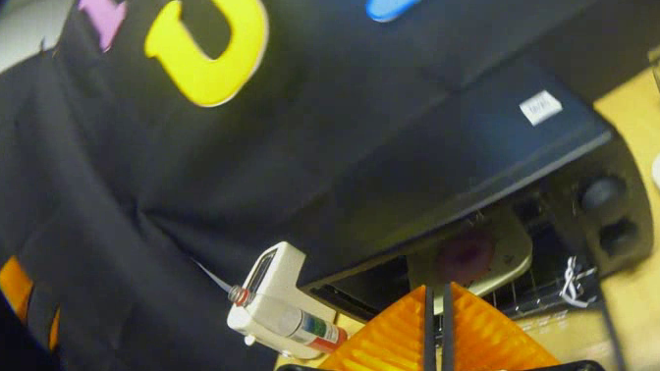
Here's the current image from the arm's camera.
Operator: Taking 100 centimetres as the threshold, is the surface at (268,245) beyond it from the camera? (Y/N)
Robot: N.
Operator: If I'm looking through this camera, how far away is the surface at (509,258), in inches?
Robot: 10.4 inches.
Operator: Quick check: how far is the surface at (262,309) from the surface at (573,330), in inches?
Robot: 15.0 inches.
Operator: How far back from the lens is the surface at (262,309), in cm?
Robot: 41.3 centimetres.
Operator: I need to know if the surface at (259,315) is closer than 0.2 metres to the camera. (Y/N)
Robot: N.
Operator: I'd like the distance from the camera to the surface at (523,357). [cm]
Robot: 7.0 centimetres.
